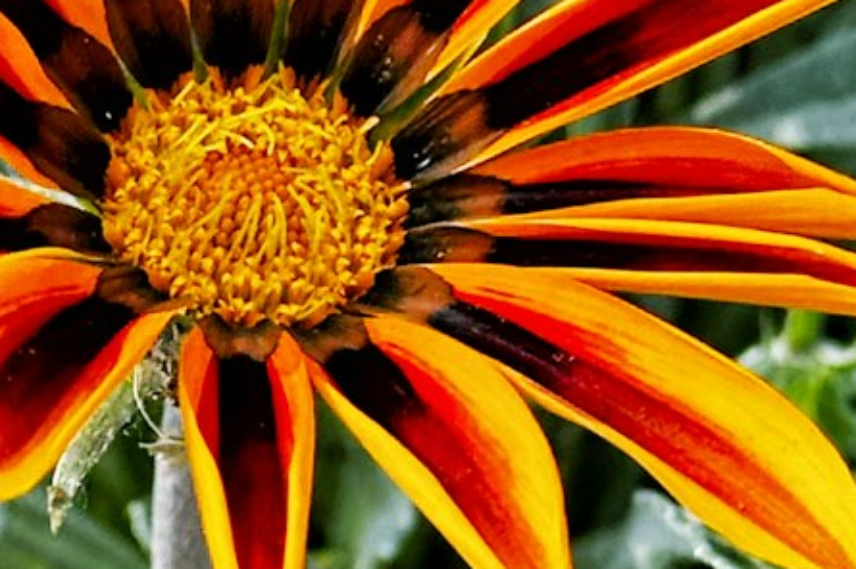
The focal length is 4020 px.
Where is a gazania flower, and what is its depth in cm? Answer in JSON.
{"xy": [299, 112], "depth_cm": 23.3}
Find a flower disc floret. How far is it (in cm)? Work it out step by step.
Position in the image: (252, 198)
Opposite edges: (112, 162), (399, 237)
Apparent size = √((399 − 112)² + (237 − 162)²) = 297 px
Real size ≈ 1.7 cm
Distance from the camera = focal length × real size / apparent size = 4020 × 1.7 / 297 = 23.0 cm
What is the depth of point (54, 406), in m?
0.199
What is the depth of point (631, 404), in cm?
20.8
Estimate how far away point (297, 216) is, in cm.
22.5
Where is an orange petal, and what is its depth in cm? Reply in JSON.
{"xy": [699, 266], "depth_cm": 20.8}
